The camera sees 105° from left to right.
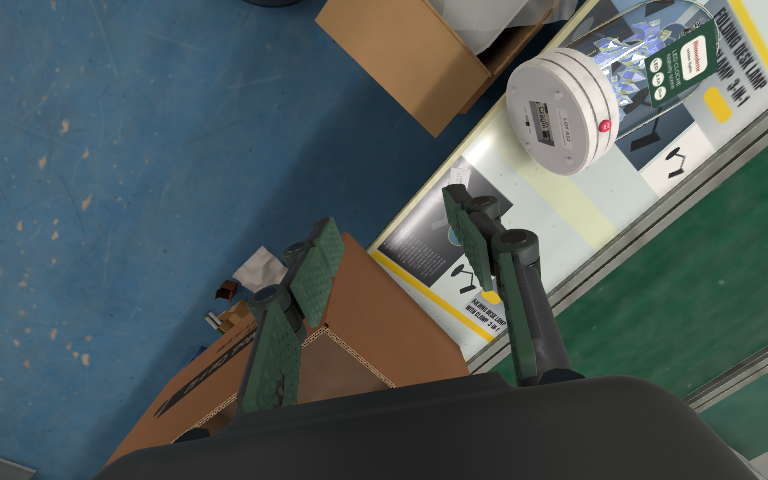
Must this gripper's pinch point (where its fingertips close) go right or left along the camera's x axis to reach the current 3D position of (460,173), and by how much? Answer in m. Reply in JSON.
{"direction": "right", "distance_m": 0.117}

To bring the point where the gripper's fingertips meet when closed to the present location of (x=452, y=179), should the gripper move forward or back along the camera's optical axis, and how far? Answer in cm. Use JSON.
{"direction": "forward", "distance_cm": 30.0}

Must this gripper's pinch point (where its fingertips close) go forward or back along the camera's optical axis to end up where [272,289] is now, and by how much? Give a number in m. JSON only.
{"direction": "back", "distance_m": 0.049}

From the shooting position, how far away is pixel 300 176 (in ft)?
3.945

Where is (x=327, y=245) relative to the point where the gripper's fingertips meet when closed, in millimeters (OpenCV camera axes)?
(-36, 7, -3)

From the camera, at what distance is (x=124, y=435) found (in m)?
1.746

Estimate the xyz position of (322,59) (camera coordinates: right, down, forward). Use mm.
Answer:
(-218, -639, 1048)

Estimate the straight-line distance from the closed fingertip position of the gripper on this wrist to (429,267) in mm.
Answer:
374

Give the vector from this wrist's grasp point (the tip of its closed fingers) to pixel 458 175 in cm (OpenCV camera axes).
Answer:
(11.4, -9.8, 29.8)

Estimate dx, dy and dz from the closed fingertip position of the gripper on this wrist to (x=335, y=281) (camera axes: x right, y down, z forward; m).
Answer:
(-0.061, 0.053, 0.179)

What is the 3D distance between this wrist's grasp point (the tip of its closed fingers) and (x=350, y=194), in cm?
109.3

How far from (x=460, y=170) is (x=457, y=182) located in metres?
0.019

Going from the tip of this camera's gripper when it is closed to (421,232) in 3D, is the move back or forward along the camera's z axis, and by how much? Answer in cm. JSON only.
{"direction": "forward", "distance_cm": 33.5}

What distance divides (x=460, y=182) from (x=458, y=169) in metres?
0.021

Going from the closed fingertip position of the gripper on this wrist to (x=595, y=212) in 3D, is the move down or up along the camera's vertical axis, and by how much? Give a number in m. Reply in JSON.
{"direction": "up", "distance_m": 0.043}

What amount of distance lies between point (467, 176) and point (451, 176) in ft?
0.084

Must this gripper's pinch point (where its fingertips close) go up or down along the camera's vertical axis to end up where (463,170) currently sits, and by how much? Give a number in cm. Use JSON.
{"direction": "up", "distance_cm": 10.5}

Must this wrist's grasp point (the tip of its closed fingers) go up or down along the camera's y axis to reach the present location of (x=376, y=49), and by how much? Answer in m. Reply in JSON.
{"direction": "up", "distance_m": 0.364}

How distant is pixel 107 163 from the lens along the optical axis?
1158 mm

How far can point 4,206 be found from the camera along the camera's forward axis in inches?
47.56
